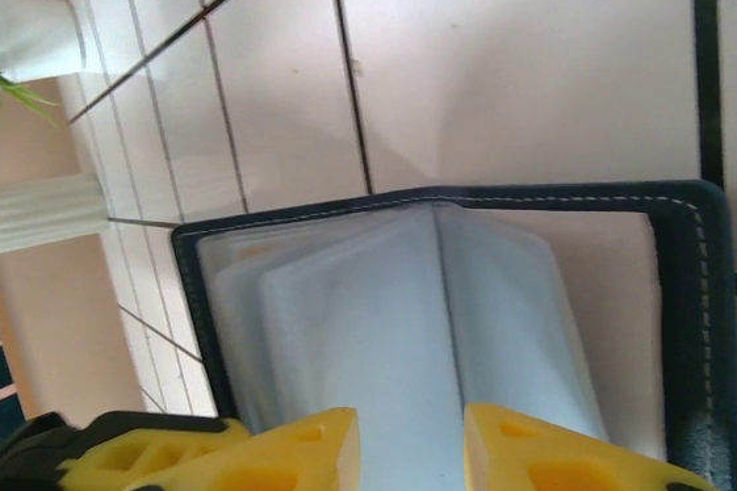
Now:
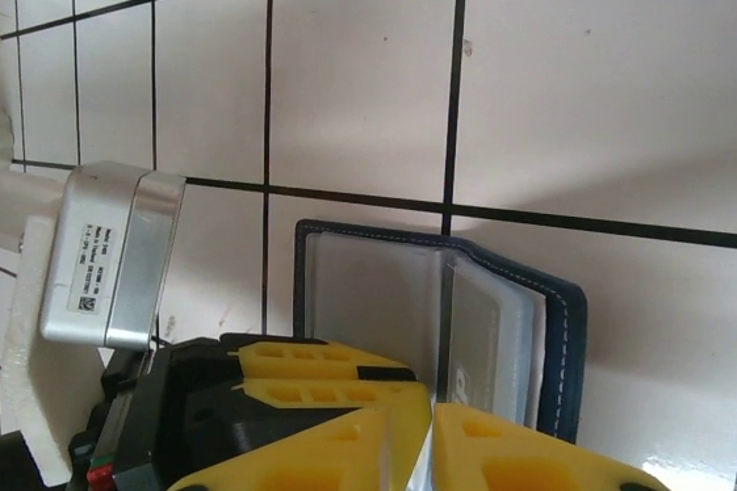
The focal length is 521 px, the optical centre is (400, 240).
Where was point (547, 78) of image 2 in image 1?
[429, 90]
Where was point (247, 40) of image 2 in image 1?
[207, 90]
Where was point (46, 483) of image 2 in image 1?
out of view
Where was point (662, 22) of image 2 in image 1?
out of view
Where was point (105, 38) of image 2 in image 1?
[130, 104]
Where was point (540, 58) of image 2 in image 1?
[419, 68]
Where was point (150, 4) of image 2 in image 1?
[145, 68]
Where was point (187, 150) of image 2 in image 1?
[196, 201]
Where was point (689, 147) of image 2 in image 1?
[584, 158]
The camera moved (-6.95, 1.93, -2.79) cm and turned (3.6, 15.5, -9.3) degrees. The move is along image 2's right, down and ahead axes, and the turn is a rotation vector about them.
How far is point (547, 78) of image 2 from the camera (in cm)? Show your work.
In image 1: (429, 90)
Lens distortion: small
With the camera's turn undone = (429, 90) rotated by (-3.6, -15.5, 9.3) degrees = (309, 118)
Disparity in x = 309 - 547 = -238 px
Pixels from centre = 309 - 400 = -91 px
Depth = (focal length * move right - pixels from centre * move ahead) / disparity = (521 * (-6.95) - (-91) * (-2.79)) / (-238) = (-3620.95 - 253.89) / (-238) = -3874.84 / (-238) = 16.3 cm
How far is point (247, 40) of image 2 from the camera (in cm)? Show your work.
In image 1: (207, 90)
Lens distortion: small
With the camera's turn undone = (207, 90) rotated by (-3.6, -15.5, 9.3) degrees = (60, 61)
Disparity in x = 60 - 247 = -187 px
Pixels from centre = 60 - 400 = -340 px
Depth = (focal length * move right - pixels from centre * move ahead) / disparity = (521 * (-6.95) - (-340) * (-2.79)) / (-187) = (-3620.95 - 948.6) / (-187) = -4569.55 / (-187) = 24.4 cm
